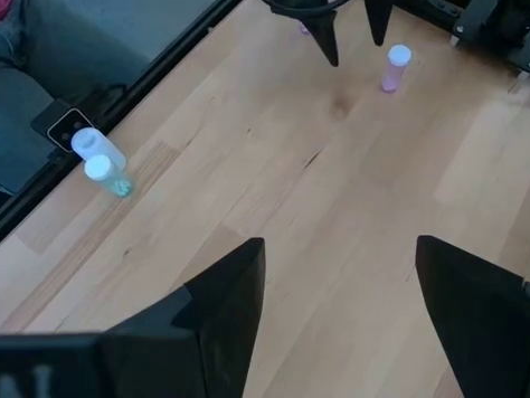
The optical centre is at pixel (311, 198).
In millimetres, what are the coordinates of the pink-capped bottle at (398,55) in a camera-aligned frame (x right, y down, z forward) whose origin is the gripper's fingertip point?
[94, -187, 324]

